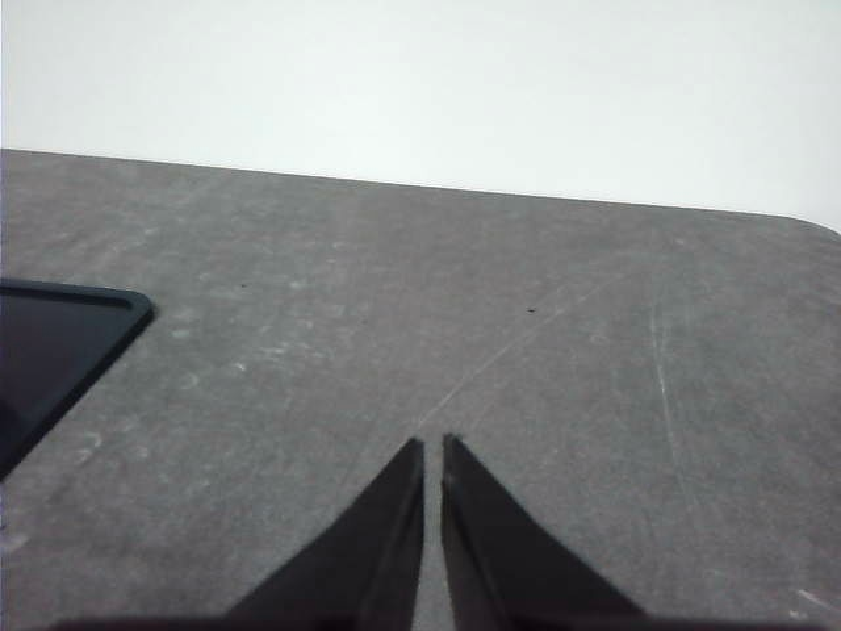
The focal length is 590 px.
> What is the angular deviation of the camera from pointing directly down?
Around 60 degrees.
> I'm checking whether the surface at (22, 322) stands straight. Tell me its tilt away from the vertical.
Around 89 degrees.
